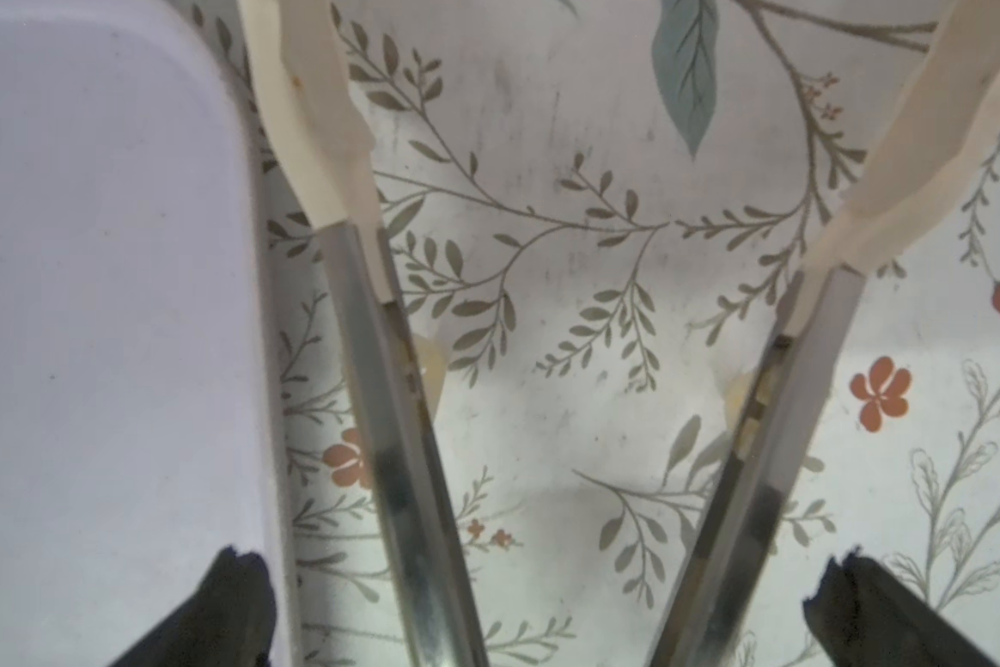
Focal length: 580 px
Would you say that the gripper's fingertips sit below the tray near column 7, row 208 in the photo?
yes

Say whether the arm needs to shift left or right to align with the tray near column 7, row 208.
left

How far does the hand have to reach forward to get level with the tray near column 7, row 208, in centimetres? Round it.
5 cm

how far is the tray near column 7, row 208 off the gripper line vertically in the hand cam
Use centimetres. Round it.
up: 4 cm

